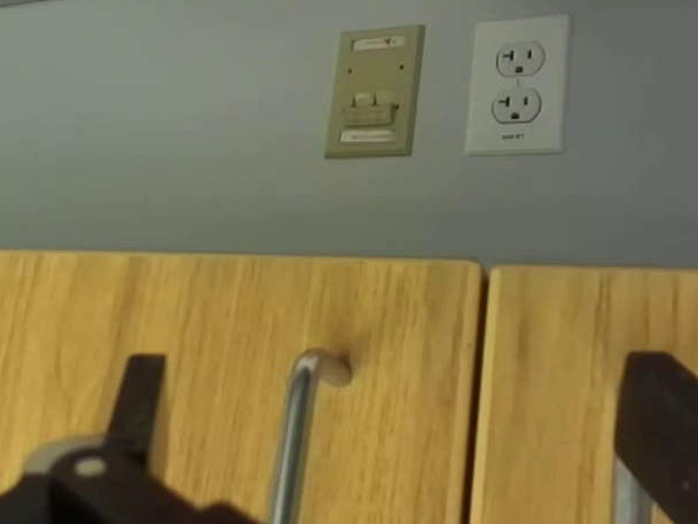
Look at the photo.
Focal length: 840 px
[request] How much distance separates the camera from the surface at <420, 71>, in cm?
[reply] 70.0 centimetres
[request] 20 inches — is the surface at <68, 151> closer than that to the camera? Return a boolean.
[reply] false
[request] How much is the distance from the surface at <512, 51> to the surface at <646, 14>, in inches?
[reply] 3.7 inches
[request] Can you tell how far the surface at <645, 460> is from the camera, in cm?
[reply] 15.7 centimetres
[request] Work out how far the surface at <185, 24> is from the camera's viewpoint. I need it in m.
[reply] 0.791 metres
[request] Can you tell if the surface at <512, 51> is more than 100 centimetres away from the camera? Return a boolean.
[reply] false
